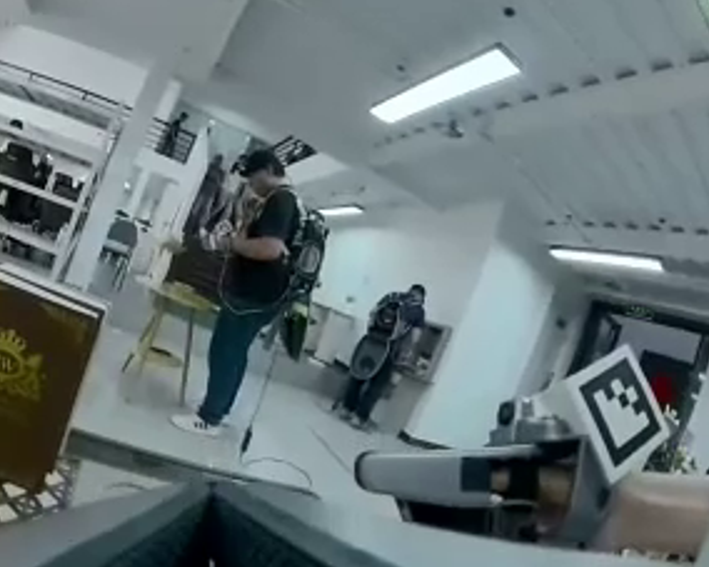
### Does the surface at (423, 196) lie beyond 10 m of the camera? True or false?
false

### Which is at less depth: the surface at (420, 248) or the surface at (393, 425)?
the surface at (393, 425)

### Determine whether the surface at (383, 196) is positioned at a distance of less than 10 m from the camera. True or false?
true

